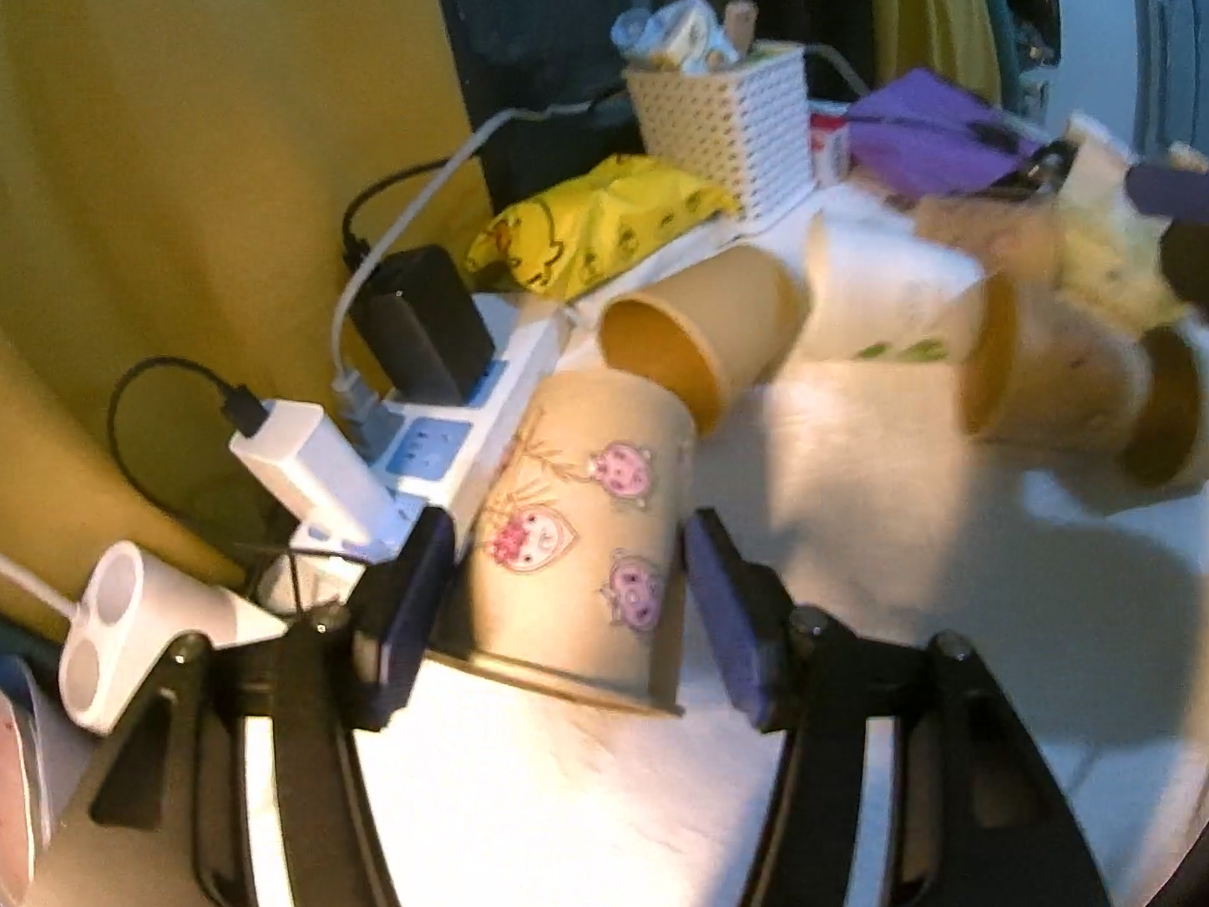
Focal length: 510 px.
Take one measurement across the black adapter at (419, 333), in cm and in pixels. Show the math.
Actual span ≈ 5.2 cm
Edge pixels: (376, 357), (474, 304)
Apparent span = √((474 - 376)² + (357 - 304)²) = 111 px
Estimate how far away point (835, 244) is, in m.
0.19
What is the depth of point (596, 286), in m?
0.28
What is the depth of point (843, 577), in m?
0.16
